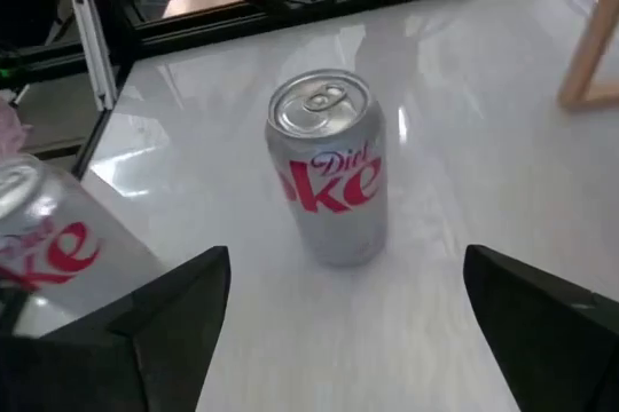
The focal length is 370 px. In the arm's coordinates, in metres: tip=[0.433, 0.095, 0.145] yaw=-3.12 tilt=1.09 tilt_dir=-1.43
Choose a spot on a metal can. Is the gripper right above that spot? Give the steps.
Metal can: at (326, 127)
Going straight down, the gripper lands at: (386, 394)
Error right in the picture ≈ -0.008 m
Error up in the picture ≈ 0.086 m
Picture right, in the arm's axes = (cos(yaw), sin(yaw)) = (cos(-3.12), sin(-3.12)) = (-1.000, -0.022)
Picture up, in the arm's axes = (-sin(yaw), cos(yaw)) = (0.022, -1.000)
Move = error right × picture right + error up × picture up = -0.008 × (-1.000, -0.022) + 0.086 × (0.022, -1.000) = (0.010, -0.086) m
Goal = tip + move = (0.433, 0.095) + (0.010, -0.086) = (0.443, 0.009) m
Length of the move = √(0.010² + (-0.086)²) = 0.087 m
Lined up (within 0.02 m)? 0.087 ≥ 0.02, so no
